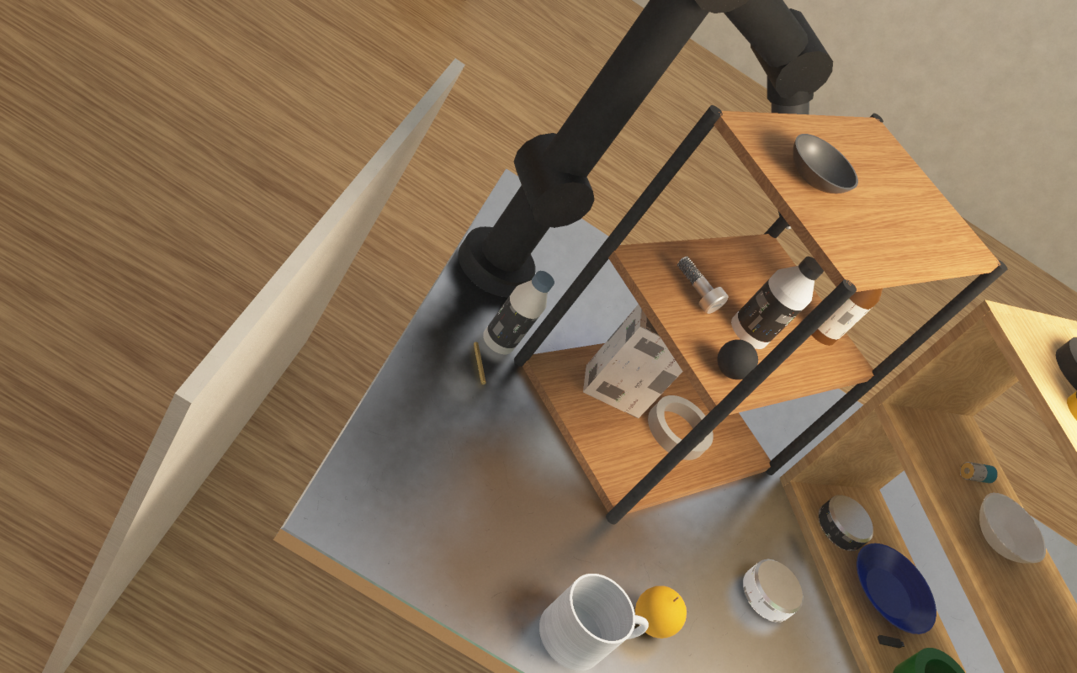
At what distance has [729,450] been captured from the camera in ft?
5.773

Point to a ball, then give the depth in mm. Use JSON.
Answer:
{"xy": [737, 358], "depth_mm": 1415}

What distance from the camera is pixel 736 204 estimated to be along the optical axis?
3660 mm

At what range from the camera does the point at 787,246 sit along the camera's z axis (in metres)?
3.652

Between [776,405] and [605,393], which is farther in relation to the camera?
[776,405]

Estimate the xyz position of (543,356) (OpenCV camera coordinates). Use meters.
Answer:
(0.007, 0.030, 1.682)

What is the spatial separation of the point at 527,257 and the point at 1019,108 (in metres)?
3.135

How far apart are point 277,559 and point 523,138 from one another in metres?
1.659

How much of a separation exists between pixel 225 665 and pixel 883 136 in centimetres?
131.3

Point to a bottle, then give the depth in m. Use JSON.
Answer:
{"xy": [518, 314], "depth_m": 1.605}

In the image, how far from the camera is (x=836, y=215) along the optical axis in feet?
4.379

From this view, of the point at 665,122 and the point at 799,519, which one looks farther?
the point at 665,122

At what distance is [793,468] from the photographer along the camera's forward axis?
5.833 ft

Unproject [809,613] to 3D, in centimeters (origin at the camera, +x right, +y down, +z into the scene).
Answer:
(39.5, 40.4, 163.8)

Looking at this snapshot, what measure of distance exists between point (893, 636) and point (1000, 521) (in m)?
0.237

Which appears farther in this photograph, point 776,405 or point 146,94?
point 146,94

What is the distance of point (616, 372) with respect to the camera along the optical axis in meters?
1.639

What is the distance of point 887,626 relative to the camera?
1.677m

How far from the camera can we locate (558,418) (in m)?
1.621
